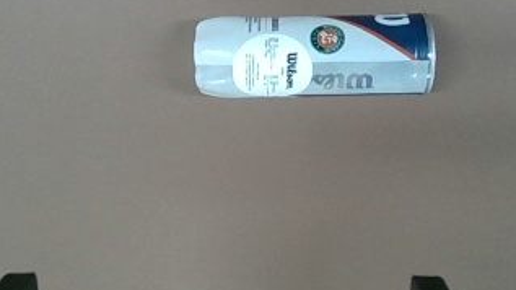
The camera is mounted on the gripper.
What's the physical length of the can at column 303, row 54? -> 215 millimetres
Teleop here, how wide is the can at column 303, row 54 so I can set the jaws? -> 70 millimetres
